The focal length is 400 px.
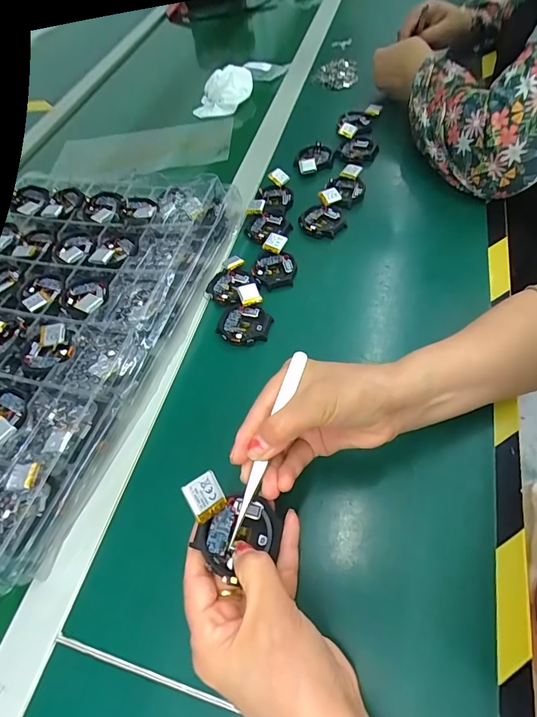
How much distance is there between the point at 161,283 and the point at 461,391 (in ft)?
0.980

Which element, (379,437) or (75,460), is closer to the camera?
(379,437)

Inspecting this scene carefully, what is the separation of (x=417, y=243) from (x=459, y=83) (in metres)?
0.178

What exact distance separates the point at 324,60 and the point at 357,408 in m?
0.679

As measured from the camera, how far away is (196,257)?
455 mm

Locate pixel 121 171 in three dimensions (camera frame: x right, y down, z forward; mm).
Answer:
(-235, -299, 646)

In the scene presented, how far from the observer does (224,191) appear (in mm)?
479

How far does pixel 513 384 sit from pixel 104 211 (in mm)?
466

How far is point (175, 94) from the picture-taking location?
1075 mm

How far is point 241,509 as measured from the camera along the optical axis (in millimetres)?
252

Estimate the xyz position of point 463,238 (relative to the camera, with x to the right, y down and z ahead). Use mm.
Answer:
(233, -143, 482)

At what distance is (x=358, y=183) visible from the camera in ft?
1.643

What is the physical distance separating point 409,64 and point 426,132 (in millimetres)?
97

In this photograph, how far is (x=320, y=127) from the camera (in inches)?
23.99

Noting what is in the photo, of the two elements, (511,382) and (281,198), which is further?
(281,198)

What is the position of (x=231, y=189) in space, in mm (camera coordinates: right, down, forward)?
(-45, -205, 489)

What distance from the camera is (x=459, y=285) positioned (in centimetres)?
43.8

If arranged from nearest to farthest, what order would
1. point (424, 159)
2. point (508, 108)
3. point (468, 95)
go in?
point (508, 108), point (468, 95), point (424, 159)

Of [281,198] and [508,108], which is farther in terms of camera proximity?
[281,198]

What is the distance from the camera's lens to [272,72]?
700 millimetres

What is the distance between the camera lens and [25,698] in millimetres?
267

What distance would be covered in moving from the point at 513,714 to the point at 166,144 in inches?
29.19

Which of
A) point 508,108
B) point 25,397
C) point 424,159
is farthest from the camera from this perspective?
point 424,159
